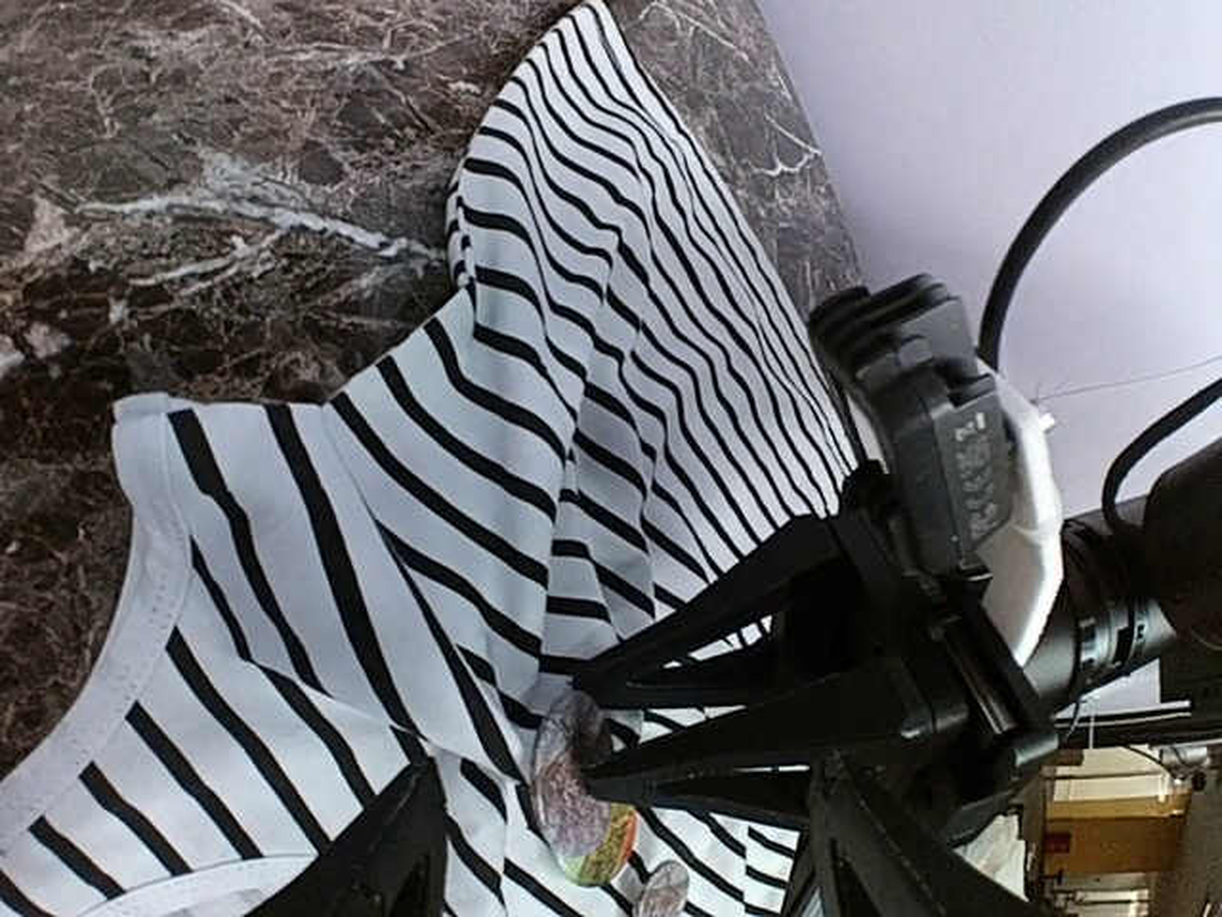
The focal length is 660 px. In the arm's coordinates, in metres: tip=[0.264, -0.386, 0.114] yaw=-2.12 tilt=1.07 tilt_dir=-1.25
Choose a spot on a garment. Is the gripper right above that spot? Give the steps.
Garment: pixel (363, 658)
Going straight down, the gripper lands at: (617, 802)
Error right in the picture ≈ -0.006 m
Error up in the picture ≈ 0.022 m
Picture right, in the arm's axes = (cos(yaw), sin(yaw)) = (cos(-2.12), sin(-2.12)) = (-0.522, -0.853)
Picture up, in the arm's axes = (-sin(yaw), cos(yaw)) = (0.853, -0.522)
Move = error right · picture right + error up · picture up = -0.006 · (-0.522, -0.853) + 0.022 · (0.853, -0.522) = (0.022, -0.006) m
Goal = tip + move = (0.264, -0.386) + (0.022, -0.006) = (0.286, -0.392) m
Distance to move = √(0.022² + (-0.006)²) = 0.023 m
Lined up (within 0.02 m)? 0.023 ≥ 0.02, so no
